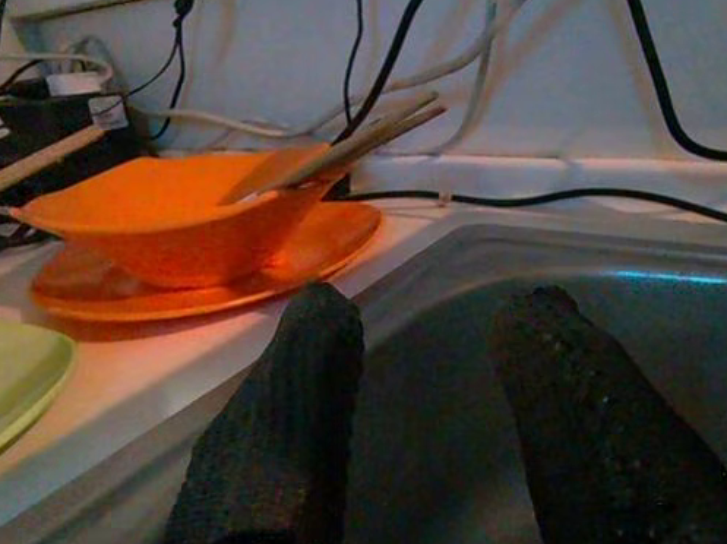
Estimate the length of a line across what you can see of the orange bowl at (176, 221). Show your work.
Physical span ≈ 14.1 cm
Edges: (24, 221), (300, 221)
Span in pixels = 300 - 24 = 276 px
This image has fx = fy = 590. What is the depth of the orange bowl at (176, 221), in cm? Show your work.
Distance from the camera = focal length · physical span / span in pixels = 590 · 14.1 / 276 = 30.1 cm
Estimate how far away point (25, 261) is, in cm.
43.8
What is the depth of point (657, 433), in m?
0.06
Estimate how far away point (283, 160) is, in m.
0.41
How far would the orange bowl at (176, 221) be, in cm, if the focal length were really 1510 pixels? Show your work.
Distance from the camera = focal length · physical span / span in pixels = 1510 · 14.1 / 276 = 77.1 cm
